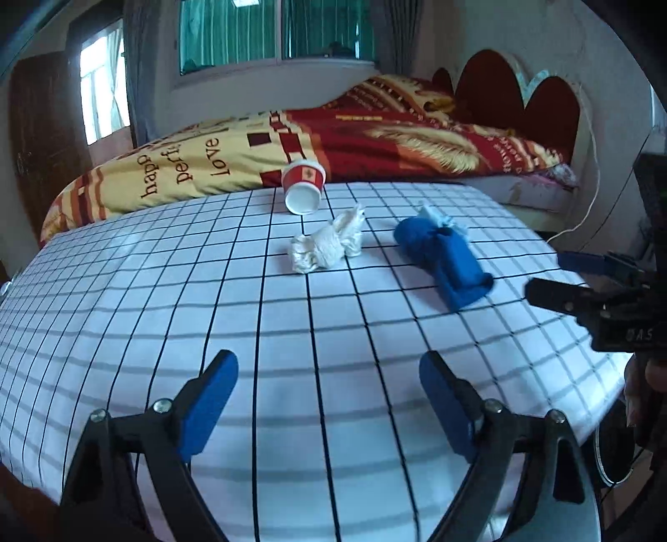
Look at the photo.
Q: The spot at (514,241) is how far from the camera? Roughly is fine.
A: Maybe 0.31 m.
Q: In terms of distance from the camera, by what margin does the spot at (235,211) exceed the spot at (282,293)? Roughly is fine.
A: About 0.15 m.
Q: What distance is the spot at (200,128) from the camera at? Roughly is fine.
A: Depth: 1.05 m.
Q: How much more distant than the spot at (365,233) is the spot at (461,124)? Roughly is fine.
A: 0.50 m farther.
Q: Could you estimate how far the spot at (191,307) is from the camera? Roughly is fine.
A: Roughly 0.22 m from the viewpoint.
